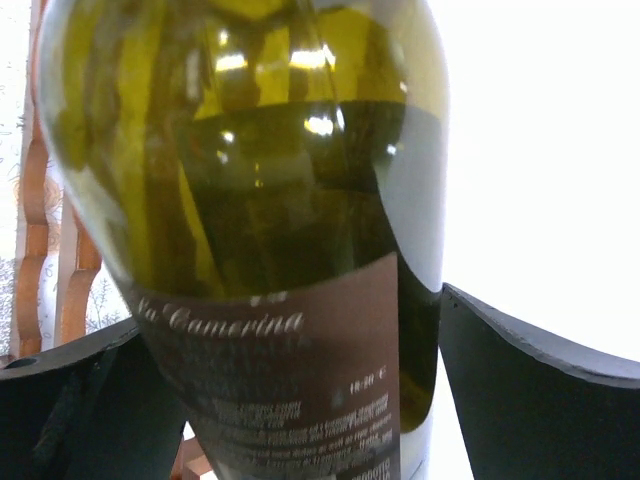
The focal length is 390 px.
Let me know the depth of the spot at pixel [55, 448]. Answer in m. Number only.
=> 0.066
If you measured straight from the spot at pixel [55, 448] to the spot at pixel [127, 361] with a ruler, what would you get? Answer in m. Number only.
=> 0.024
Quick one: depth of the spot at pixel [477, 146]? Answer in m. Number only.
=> 0.464
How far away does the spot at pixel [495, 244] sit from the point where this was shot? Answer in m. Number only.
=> 0.448
